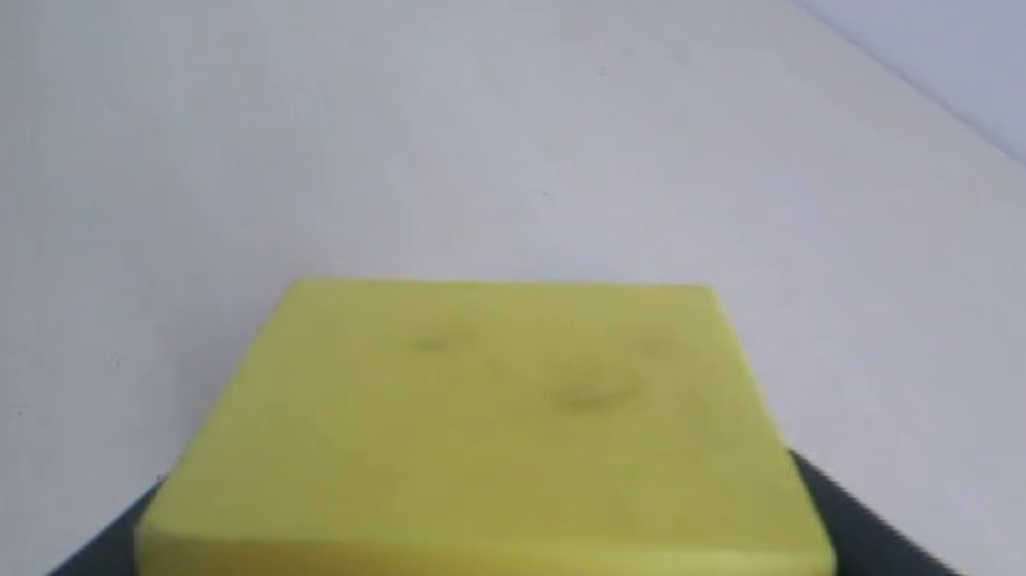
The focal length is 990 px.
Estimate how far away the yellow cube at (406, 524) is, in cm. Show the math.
Physical span ≈ 5.7 cm
Edges: (141, 524), (820, 524)
Span in the image = 820 − 141 = 679 px
Depth = focal length × physical span ÷ span in the image = 990 × 5.7 ÷ 679 = 8.3 cm
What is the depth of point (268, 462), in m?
0.090
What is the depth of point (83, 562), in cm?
9.1
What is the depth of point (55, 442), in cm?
40.0
